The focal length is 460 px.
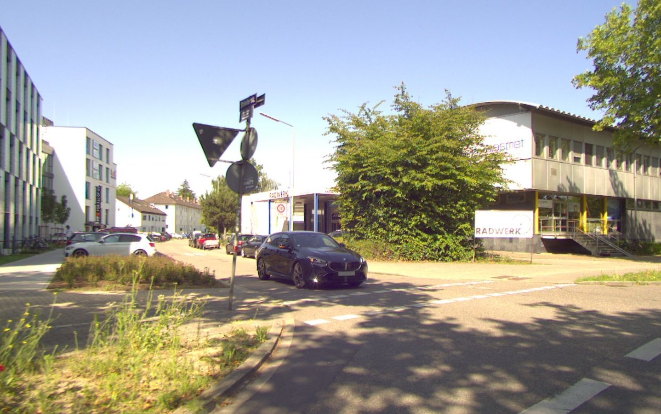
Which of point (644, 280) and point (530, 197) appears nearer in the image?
point (644, 280)

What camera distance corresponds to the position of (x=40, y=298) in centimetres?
828

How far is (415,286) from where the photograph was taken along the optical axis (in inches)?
470

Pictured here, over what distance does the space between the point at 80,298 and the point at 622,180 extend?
123ft

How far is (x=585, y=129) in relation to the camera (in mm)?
32281

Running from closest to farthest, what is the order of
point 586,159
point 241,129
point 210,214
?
point 241,129, point 586,159, point 210,214

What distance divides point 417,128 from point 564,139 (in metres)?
15.1

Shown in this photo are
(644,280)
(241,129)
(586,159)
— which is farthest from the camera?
(586,159)

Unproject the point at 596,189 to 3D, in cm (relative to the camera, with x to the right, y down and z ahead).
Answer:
(1850, -114, 3276)

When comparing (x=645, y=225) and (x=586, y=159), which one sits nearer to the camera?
(x=586, y=159)

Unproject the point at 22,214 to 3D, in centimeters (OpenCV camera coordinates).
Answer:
(-3362, 82, 4830)

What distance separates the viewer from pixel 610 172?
112ft

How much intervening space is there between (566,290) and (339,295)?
19.5 ft

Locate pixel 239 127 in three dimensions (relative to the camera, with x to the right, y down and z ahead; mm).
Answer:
(-1673, -1390, 8314)

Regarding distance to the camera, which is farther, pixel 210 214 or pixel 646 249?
pixel 210 214

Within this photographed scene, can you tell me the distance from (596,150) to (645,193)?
7.91 m

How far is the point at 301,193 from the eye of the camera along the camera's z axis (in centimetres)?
4028

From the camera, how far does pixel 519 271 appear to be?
55.5ft

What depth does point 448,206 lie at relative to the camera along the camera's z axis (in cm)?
2175

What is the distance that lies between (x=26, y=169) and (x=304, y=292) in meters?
52.6

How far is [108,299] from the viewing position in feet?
28.2

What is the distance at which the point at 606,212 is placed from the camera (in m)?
35.4

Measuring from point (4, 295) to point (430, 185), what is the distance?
15.8 m
